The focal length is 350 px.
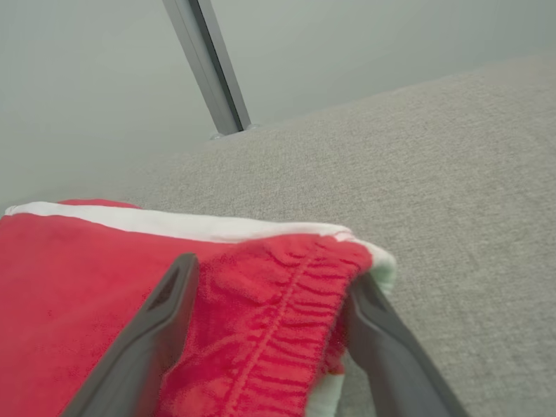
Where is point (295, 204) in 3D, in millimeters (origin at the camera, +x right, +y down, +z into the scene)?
(10, -2, 195)

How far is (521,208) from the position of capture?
15.4 centimetres

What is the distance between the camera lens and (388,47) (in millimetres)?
586

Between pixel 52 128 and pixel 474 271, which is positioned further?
pixel 52 128

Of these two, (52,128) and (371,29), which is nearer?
(371,29)

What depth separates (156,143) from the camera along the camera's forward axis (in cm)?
68.3

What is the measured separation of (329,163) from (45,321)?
0.583ft

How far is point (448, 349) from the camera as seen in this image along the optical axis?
113 mm

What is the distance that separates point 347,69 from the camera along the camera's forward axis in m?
0.607

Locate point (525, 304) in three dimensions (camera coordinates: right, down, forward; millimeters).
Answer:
(84, 33, 119)

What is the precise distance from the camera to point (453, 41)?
58.1cm

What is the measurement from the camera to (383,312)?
0.264 ft

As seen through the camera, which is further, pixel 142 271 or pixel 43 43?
pixel 43 43

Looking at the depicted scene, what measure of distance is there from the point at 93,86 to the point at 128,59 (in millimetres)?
87

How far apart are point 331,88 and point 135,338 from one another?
615mm

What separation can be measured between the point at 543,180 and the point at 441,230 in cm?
5.7

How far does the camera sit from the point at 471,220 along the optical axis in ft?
0.508

